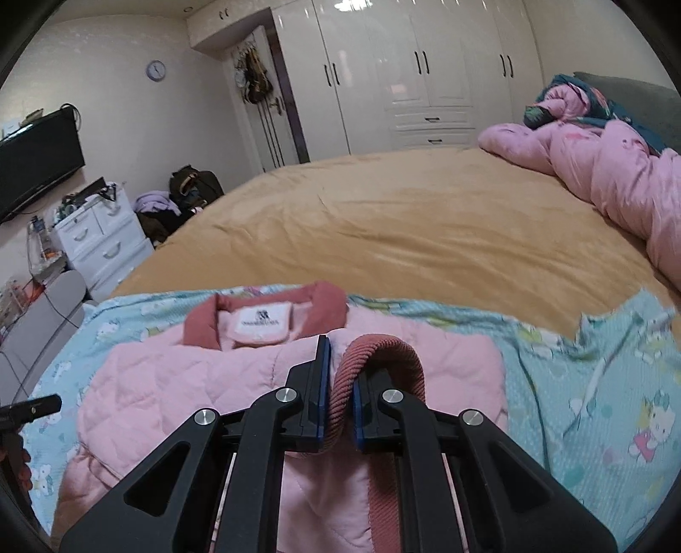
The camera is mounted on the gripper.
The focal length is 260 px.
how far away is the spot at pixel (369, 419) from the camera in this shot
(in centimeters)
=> The camera is separated from the spot at pixel (369, 419) by 7.1 centimeters.
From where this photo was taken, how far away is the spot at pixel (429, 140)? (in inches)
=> Along the camera's viewing axis, the spot at pixel (429, 140) is 78.2 inches out.
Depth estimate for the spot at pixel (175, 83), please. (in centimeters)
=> The spot at pixel (175, 83) is at a depth of 160.3 centimeters.
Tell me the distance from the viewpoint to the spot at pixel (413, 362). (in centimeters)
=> The camera sees the spot at pixel (413, 362) at a depth of 10.4 centimeters.
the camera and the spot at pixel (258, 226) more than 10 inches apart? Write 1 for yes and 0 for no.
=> 1
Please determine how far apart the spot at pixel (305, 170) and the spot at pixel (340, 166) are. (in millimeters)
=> The estimated distance from the spot at pixel (340, 166) to the spot at pixel (305, 170) is 187 millimeters.
